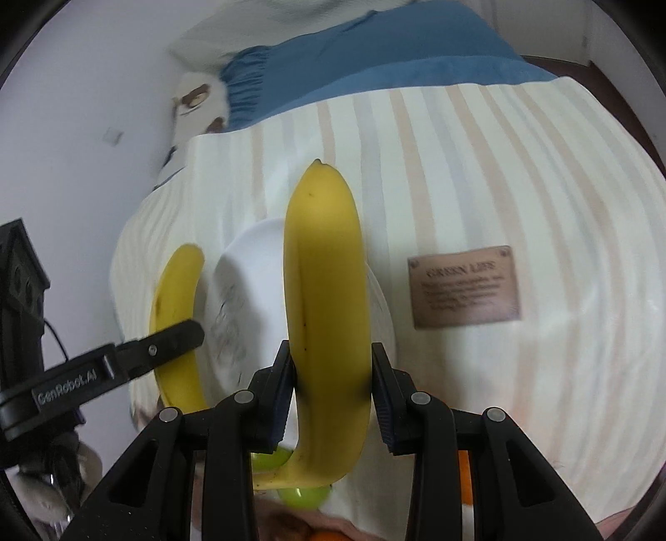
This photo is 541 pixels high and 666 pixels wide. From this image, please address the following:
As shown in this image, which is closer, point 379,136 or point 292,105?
point 379,136

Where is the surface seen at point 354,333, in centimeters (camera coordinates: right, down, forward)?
(0.8, 1.8, 8.9)

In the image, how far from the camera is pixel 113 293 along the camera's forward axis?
41.4 cm

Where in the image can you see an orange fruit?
(464,479)

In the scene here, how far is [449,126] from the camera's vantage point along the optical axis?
0.618ft

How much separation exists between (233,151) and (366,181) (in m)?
0.184

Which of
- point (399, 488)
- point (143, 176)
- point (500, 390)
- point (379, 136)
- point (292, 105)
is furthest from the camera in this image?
point (143, 176)

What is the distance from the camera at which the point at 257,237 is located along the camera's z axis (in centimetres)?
24.3

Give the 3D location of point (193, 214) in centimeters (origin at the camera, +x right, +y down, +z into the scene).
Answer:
(-16.6, -8.2, 27.3)

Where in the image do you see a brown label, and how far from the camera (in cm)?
(464, 287), 15.1 cm

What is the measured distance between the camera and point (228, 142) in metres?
0.280

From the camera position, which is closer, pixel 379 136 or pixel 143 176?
pixel 379 136

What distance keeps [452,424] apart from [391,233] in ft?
0.495

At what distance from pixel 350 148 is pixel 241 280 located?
172mm

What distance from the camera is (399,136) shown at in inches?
8.11

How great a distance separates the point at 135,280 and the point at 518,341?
1.702 feet

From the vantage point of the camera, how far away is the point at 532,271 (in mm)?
126

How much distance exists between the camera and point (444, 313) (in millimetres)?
158

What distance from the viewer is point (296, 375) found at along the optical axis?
3.85 inches
